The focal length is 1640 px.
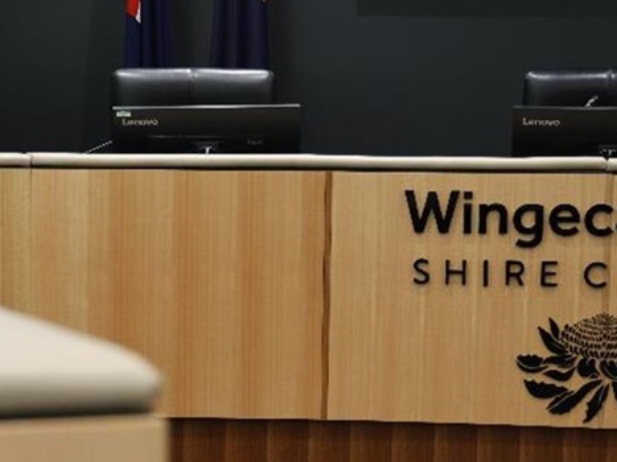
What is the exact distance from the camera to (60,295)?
388 cm

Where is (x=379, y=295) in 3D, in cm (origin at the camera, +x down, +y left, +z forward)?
(15, -17, 387)

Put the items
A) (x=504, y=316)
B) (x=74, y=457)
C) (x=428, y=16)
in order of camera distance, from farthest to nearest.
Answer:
(x=428, y=16)
(x=504, y=316)
(x=74, y=457)

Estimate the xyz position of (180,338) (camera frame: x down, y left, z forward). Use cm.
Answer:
(26, 30, 389)

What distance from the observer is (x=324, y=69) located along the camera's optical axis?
20.6 feet

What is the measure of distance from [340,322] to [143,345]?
1.55 ft

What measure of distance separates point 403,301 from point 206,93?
1278mm

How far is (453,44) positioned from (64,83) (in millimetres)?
1507

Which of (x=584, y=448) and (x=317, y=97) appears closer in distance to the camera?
(x=584, y=448)

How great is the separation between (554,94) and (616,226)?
126 cm

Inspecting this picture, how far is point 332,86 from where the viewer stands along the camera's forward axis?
6296mm

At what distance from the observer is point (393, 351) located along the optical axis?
388 cm

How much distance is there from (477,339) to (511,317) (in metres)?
0.09

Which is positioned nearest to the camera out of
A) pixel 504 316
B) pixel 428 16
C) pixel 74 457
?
pixel 74 457

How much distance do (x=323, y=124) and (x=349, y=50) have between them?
293 millimetres

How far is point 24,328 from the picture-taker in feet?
3.61

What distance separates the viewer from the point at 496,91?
20.4 feet

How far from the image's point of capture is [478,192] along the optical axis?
386 cm

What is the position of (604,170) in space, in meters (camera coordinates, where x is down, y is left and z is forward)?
(-0.13, -0.67, 3.86)

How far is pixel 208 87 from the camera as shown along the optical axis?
4.89 metres

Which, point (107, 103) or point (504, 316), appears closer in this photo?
point (504, 316)

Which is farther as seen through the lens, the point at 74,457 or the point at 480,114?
the point at 480,114

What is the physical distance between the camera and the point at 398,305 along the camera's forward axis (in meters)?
3.87
